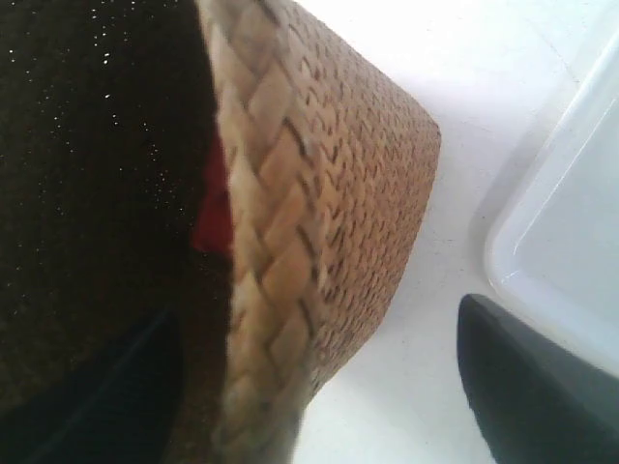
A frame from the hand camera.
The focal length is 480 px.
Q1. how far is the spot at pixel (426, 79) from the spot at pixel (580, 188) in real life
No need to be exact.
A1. 11 cm

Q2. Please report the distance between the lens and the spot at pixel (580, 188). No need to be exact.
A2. 26 cm

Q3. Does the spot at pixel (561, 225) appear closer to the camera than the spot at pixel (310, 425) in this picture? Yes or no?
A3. yes

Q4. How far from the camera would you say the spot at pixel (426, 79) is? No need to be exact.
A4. 30 cm

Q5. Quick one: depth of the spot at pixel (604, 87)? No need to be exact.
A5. 26 cm

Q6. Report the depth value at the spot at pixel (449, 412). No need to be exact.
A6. 29 cm

